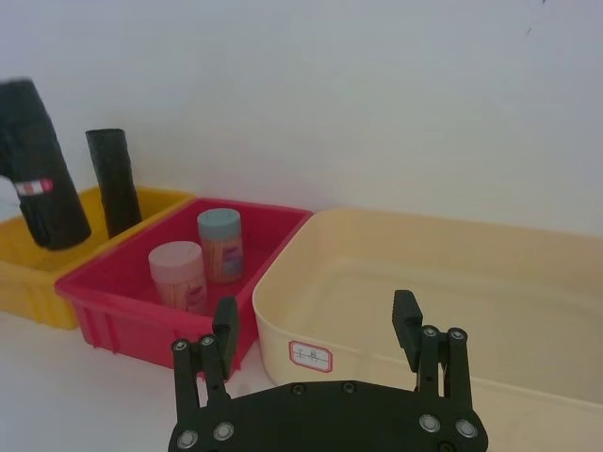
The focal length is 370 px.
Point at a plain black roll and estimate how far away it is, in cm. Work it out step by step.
Pixel: (115, 180)
Edge pixels: (98, 184), (131, 177)
Size in the image = √((131 − 98)² + (184 − 177)²) = 34 px
Real size ≈ 4.1 cm
Depth = focal length × real size ÷ size in the image = 370 × 4.1 ÷ 34 = 44.6 cm
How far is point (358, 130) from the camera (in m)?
0.438
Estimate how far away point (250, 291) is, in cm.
31.6
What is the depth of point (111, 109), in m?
0.536
